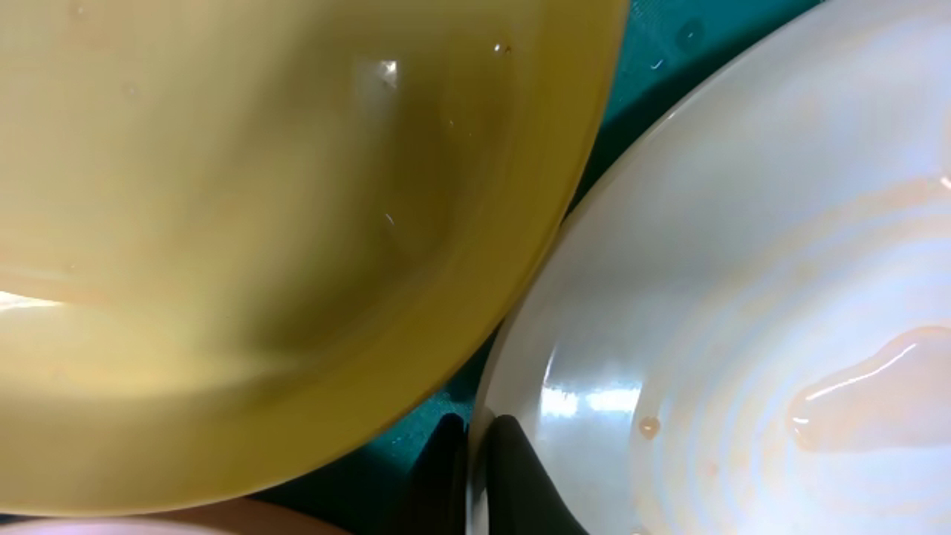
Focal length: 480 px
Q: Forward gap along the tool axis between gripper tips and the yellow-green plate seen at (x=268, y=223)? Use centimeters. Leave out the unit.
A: 1.1
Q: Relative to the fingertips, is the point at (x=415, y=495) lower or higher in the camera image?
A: Lower.
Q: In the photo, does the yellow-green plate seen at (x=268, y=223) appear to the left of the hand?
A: Yes.
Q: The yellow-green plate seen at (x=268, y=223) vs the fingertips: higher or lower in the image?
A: Higher.
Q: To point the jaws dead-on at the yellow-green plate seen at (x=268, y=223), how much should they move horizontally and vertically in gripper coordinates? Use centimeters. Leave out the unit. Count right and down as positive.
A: -3.7, -4.1
